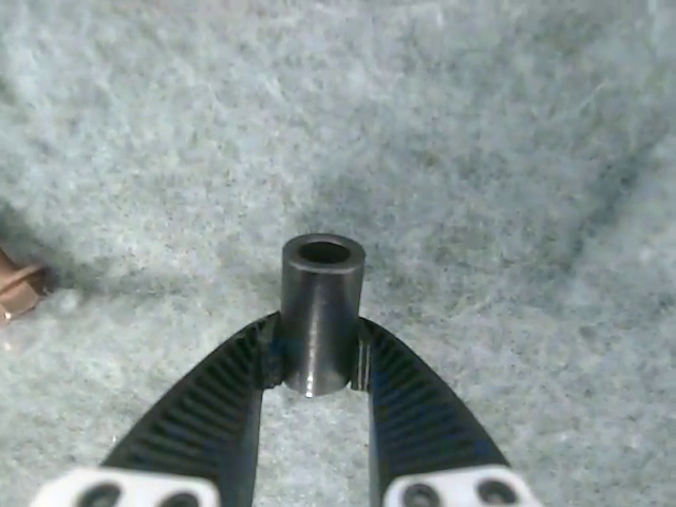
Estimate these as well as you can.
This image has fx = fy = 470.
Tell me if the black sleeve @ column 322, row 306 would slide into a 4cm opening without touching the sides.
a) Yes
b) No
a

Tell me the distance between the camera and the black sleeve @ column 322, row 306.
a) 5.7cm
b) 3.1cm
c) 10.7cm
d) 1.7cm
c

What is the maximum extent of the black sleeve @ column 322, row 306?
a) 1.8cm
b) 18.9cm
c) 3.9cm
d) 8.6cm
c

